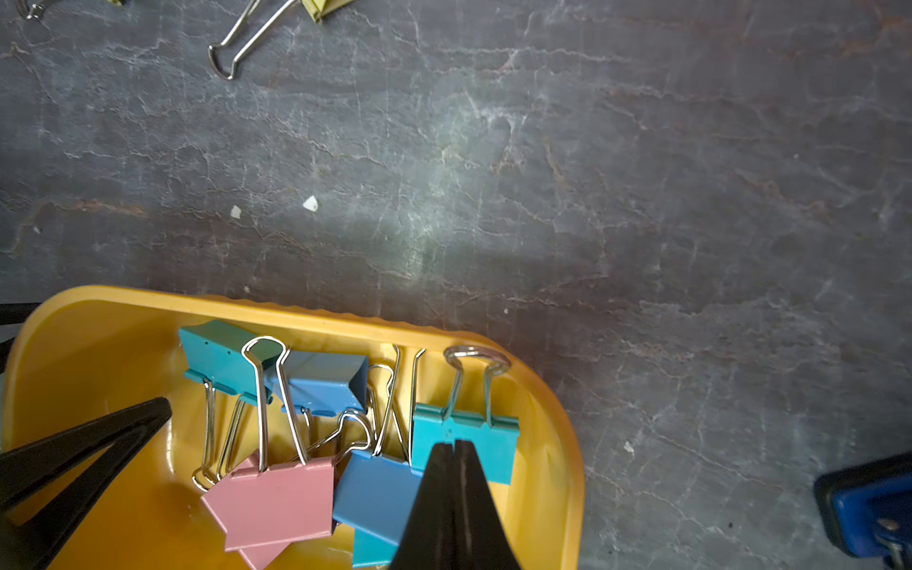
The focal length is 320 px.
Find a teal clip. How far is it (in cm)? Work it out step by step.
Pixel: (438, 424)
Edges: (416, 404), (517, 419)
Size in the image = √((517 − 416)² + (419 − 404)²) = 102 px
Actual size ≈ 5.2 cm
Depth = focal length × actual size ÷ size in the image = 320 × 5.2 ÷ 102 = 16.3 cm
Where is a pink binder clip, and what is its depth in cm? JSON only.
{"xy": [258, 503], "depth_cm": 16.0}
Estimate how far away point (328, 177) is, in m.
0.19
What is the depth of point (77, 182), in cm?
20.7
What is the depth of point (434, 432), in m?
0.16
